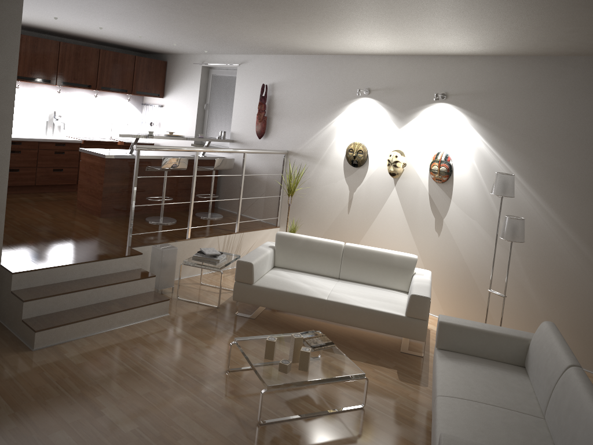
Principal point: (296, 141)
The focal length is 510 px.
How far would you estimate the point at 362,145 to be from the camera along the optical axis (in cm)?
609

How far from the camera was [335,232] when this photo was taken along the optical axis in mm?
6337

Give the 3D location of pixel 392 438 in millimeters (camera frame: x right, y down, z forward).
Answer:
(611, 1884, 3212)

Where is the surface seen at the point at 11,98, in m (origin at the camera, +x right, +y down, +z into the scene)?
(-2.35, -0.35, 4.19)

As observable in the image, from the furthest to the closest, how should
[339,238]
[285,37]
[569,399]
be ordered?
[339,238]
[285,37]
[569,399]

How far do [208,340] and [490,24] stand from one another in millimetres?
3400

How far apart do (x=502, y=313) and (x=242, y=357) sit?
89.7 inches

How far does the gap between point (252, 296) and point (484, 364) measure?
2.08 meters

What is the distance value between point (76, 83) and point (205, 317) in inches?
178

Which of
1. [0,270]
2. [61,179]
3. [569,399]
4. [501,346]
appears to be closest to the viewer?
[569,399]

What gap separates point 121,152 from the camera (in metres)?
6.70

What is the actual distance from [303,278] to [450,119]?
7.47 feet

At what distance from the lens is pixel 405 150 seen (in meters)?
5.75

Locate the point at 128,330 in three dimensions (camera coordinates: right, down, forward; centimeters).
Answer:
(-143, 161, 431)

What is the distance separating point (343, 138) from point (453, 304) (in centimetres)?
228

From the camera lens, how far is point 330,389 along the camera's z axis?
373 cm

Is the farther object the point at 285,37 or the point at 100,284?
the point at 285,37

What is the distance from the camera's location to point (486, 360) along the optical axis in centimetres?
359

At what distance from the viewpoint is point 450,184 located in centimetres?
539

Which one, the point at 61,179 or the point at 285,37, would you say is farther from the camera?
the point at 61,179

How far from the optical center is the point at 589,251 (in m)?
4.53

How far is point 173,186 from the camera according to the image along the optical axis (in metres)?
7.08

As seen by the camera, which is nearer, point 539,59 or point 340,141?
point 539,59
